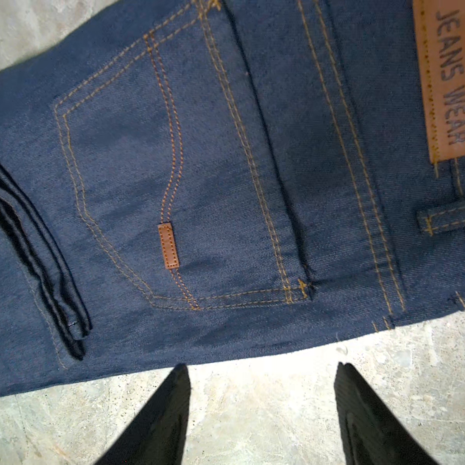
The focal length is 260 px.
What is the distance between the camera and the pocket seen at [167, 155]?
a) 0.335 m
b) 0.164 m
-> b
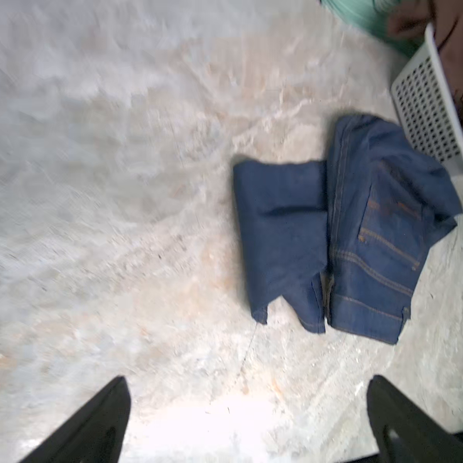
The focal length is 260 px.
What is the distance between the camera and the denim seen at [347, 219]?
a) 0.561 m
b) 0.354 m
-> b
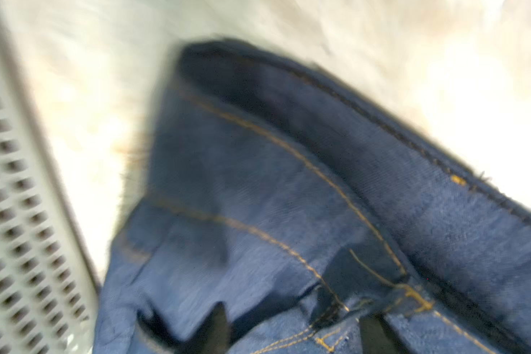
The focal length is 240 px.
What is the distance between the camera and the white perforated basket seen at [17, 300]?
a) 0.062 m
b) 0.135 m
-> b
